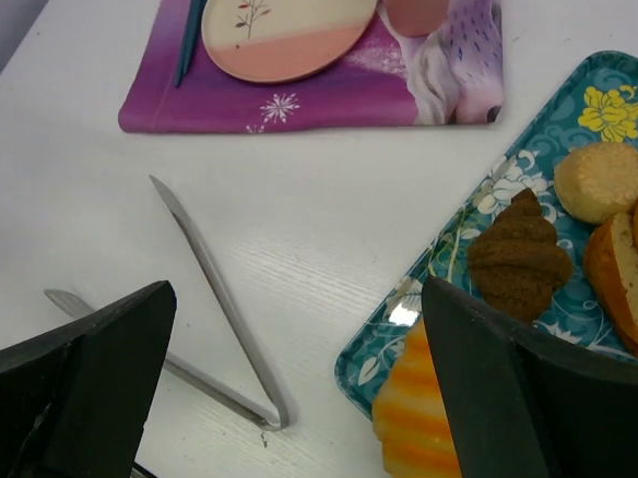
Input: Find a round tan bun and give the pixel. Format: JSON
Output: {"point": [600, 179]}
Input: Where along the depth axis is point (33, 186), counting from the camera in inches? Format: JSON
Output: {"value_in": 20.1}
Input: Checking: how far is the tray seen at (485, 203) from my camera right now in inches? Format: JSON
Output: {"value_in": 14.5}
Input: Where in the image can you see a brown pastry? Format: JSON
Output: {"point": [518, 259]}
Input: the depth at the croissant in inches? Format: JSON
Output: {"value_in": 10.9}
